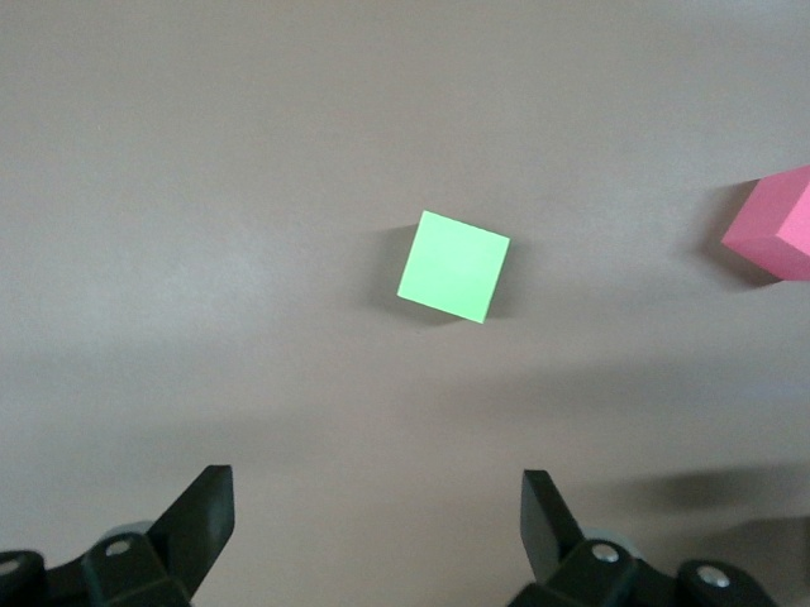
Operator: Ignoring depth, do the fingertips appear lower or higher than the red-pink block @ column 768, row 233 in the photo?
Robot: Lower.
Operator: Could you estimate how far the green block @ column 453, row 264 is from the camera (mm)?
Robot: 328 mm.
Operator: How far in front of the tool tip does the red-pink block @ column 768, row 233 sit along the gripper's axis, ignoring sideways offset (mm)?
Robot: 178 mm.
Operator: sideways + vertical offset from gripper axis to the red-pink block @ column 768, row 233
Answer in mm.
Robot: 256 mm right, then 99 mm up.
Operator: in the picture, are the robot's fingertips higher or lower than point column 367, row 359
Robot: Lower.
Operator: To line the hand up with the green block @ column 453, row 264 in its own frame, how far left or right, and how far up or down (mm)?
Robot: 40 mm right, then 77 mm up.
